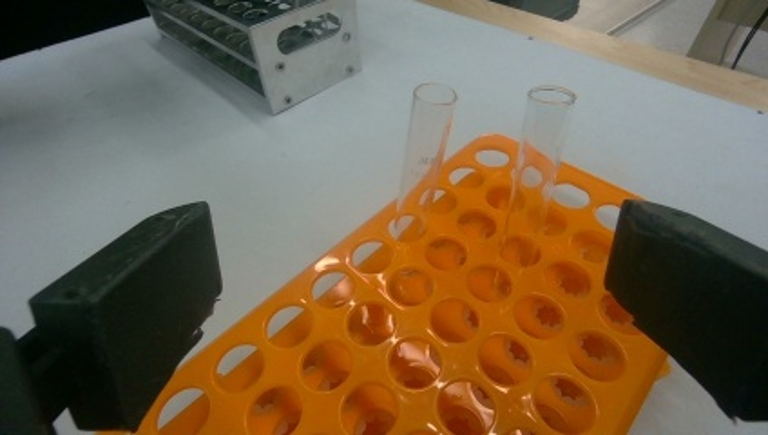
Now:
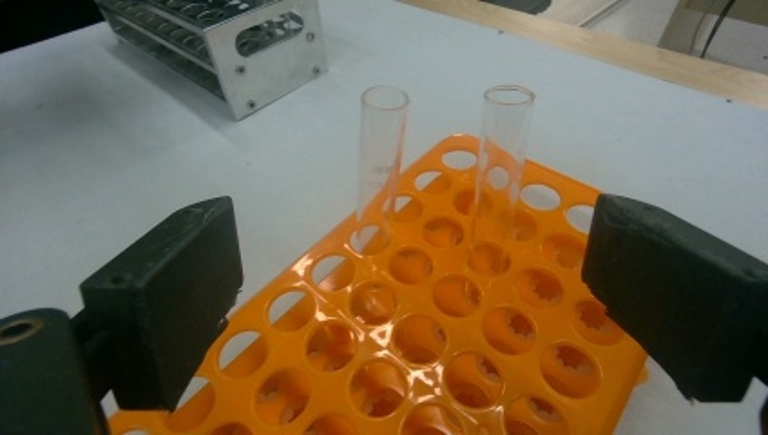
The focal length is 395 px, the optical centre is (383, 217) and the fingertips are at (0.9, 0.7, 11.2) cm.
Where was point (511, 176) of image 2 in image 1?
[545, 175]
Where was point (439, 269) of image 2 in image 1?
[472, 257]
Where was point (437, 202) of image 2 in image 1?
[470, 196]
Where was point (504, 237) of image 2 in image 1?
[535, 232]
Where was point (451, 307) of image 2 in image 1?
[482, 294]
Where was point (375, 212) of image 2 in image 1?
[414, 203]
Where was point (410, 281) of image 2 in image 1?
[444, 268]
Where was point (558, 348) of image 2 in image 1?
[583, 339]
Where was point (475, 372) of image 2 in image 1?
[502, 357]
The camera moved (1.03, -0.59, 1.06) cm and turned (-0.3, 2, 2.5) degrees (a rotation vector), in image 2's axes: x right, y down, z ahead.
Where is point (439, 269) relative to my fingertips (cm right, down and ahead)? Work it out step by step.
Same point in image 1: (472, 257)
Lens distortion: small
With the camera's turn undone = (472, 257) rotated by (0.3, -2, -2.5) degrees = (459, 251)
Parallax in x = 459 - 439 = 20 px
Pixels from centre = 459 - 383 = 76 px
Depth = (focal length * move right - pixels from centre * move ahead) / parallax = (395 * 1.03 - 76 * 1.06) / 20 = (406.85 - 80.56) / 20 = 326.29 / 20 = 16.3 cm
Right of the camera = (x - centre x) * depth / focal length = (439 - 383) * 16.3 / 395 = 2.3 cm
Down from the camera = (y - centre y) * depth / focal length = (269 - 217) * 16.3 / 395 = 2.1 cm
From the fingertips = (right, down, depth) - fingertips = (2.3, 2.1, 16.3) - (0.9, 0.7, 11.2) = (1.4, 1.4, 5.1) cm
Between the fingers? no
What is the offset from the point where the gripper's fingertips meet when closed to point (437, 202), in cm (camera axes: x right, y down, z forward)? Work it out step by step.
Same point in image 1: (470, 196)
Lens distortion: small
With the camera's turn undone = (470, 196) rotated by (0.3, -2, -2.5) degrees = (455, 191)
Parallax in x = 455 - 437 = 18 px
Pixels from centre = 455 - 383 = 72 px
Depth = (focal length * move right - pixels from centre * move ahead) / parallax = (395 * 1.03 - 72 * 1.06) / 18 = (406.85 - 76.32) / 18 = 330.53 / 18 = 18.4 cm
Right of the camera = (x - centre x) * depth / focal length = (437 - 383) * 18.4 / 395 = 2.5 cm
Down from the camera = (y - centre y) * depth / focal length = (202 - 217) * 18.4 / 395 = -0.7 cm
From the fingertips = (right, down, depth) - fingertips = (2.5, -0.7, 18.4) - (0.9, 0.7, 11.2) = (1.6, -1.4, 7.2) cm
Between the fingers? no
